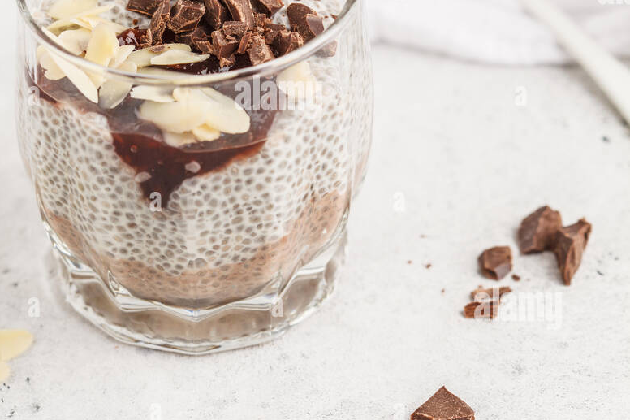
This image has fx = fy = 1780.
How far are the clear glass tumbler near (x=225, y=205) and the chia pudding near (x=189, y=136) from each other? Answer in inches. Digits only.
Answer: 0.8
